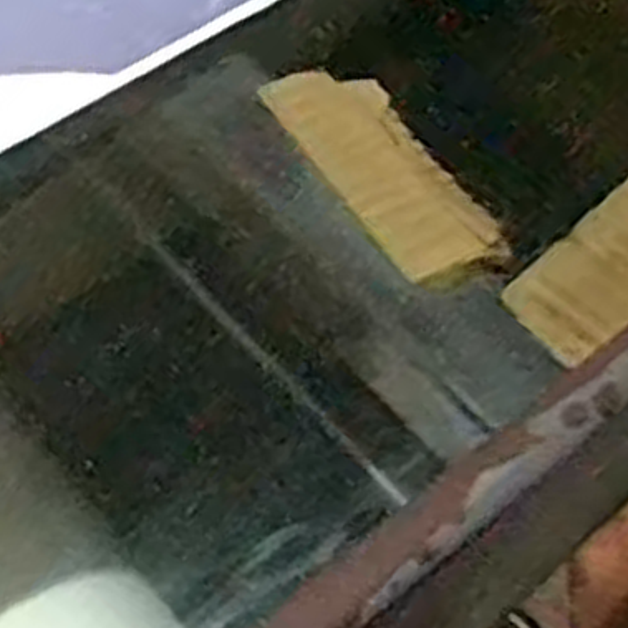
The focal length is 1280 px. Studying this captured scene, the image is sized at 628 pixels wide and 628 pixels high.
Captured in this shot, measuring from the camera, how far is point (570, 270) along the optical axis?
1.319ft

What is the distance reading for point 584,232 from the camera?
0.410 meters

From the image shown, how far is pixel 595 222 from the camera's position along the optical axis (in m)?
0.410

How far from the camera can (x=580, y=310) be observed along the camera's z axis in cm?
39.3

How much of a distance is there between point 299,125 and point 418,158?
0.042 meters

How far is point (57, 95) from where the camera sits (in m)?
0.439

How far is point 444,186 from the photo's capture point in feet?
1.383

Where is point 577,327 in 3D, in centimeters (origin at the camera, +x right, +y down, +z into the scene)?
(8.0, 0.4, 38.9)

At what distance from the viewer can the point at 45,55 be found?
18.06 inches

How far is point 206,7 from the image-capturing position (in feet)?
1.524

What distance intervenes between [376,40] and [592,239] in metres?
0.193

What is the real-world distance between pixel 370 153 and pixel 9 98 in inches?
4.95

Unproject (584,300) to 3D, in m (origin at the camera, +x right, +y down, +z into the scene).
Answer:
(0.084, -0.004, 0.395)

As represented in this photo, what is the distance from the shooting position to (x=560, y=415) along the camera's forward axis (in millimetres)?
358

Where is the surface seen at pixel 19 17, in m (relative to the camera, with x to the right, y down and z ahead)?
(-0.107, -0.108, 0.467)
